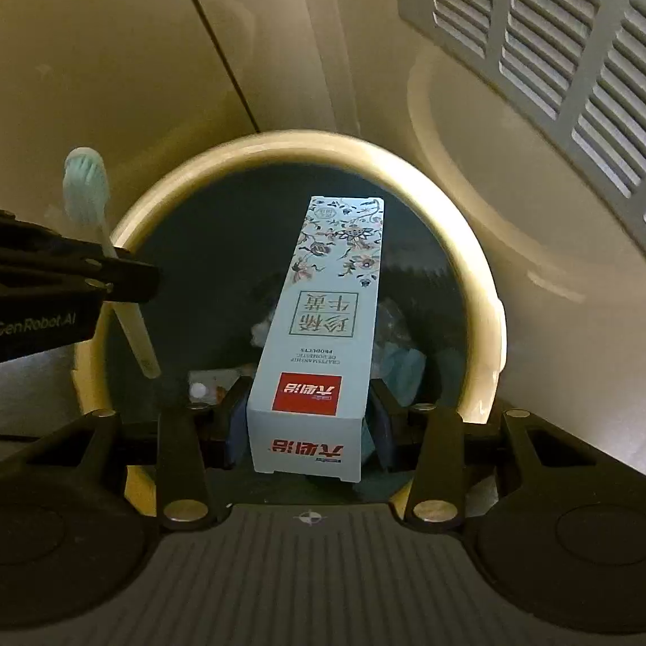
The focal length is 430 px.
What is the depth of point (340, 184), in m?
0.264
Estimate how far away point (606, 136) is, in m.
0.095
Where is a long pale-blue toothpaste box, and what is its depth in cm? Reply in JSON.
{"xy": [321, 318], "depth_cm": 14.4}
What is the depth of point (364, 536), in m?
0.053
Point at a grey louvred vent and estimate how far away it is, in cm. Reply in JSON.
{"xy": [599, 97], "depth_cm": 8.9}
